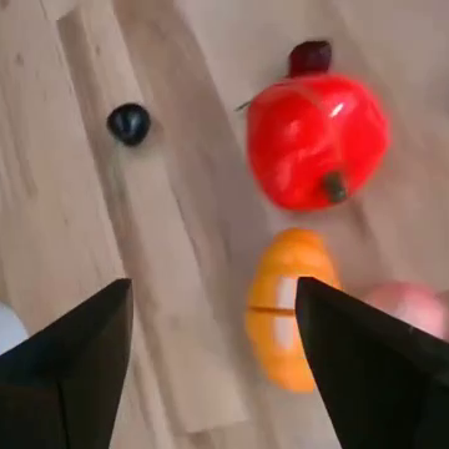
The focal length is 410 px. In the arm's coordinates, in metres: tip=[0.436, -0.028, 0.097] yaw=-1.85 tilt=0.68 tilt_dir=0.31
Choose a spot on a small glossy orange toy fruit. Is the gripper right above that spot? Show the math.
Small glossy orange toy fruit: pixel (296, 257)
Where the gripper would land: (274, 296)
Gap right in the picture ~ 0.009 m
Gap up in the picture ~ 0.017 m
Picture right, in the arm's axes = (cos(yaw), sin(yaw)) = (cos(-1.85), sin(-1.85)) = (-0.276, -0.961)
Picture up, in the arm's axes = (-sin(yaw), cos(yaw)) = (0.961, -0.276)
Move = gap right * picture right + gap up * picture up = 0.009 * (-0.276, -0.961) + 0.017 * (0.961, -0.276) = (0.014, -0.013) m
Goal = tip + move = (0.436, -0.028) + (0.014, -0.013) = (0.450, -0.041) m
Length of the move = sqrt(0.014**2 + (-0.013)**2) = 0.019 m
Lined up (within 0.02 m)? 0.019 < 0.02, so yes
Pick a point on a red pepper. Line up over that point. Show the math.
Red pepper: pixel (318, 135)
Where the gripper would land: (274, 296)
Gap right in the picture ~ 0.023 m
Gap up in the picture ~ 0.061 m
Picture right, in the arm's axes = (cos(yaw), sin(yaw)) = (cos(-1.85), sin(-1.85)) = (-0.276, -0.961)
Picture up, in the arm's axes = (-sin(yaw), cos(yaw)) = (0.961, -0.276)
Move = gap right * picture right + gap up * picture up = 0.023 * (-0.276, -0.961) + 0.061 * (0.961, -0.276) = (0.052, -0.039) m
Goal = tip + move = (0.436, -0.028) + (0.052, -0.039) = (0.488, -0.067) m
Length of the move = sqrt(0.052**2 + (-0.039)**2) = 0.065 m
Lined up before moving (within 0.02 m)? 0.065 >= 0.02, so no
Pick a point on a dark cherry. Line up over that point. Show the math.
Dark cherry: pixel (130, 119)
Where the gripper would land: (274, 296)
Gap right in the picture ~ -0.078 m
Gap up in the picture ~ 0.099 m
Picture right, in the arm's axes = (cos(yaw), sin(yaw)) = (cos(-1.85), sin(-1.85)) = (-0.276, -0.961)
Picture up, in the arm's axes = (-sin(yaw), cos(yaw)) = (0.961, -0.276)
Move = gap right * picture right + gap up * picture up = -0.078 * (-0.276, -0.961) + 0.099 * (0.961, -0.276) = (0.117, 0.048) m
Goal = tip + move = (0.436, -0.028) + (0.117, 0.048) = (0.553, 0.020) m
Length of the move = sqrt(0.117**2 + 0.048**2) = 0.126 m
Lined up before moving (within 0.02 m)? 0.126 >= 0.02, so no
